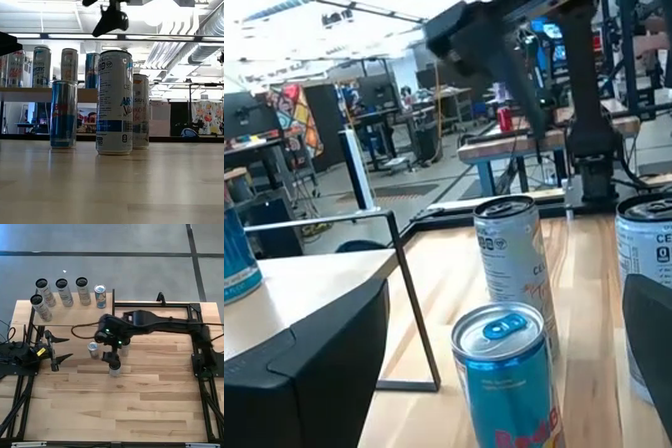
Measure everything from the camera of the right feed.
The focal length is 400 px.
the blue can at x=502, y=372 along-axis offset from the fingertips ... 69 millimetres
